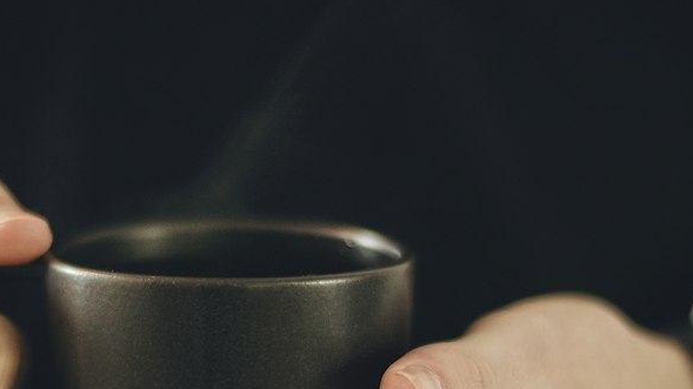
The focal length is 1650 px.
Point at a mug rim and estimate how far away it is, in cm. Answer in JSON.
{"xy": [244, 223], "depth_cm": 39.7}
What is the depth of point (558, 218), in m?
0.474
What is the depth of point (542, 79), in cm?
46.7
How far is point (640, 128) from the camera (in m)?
0.478
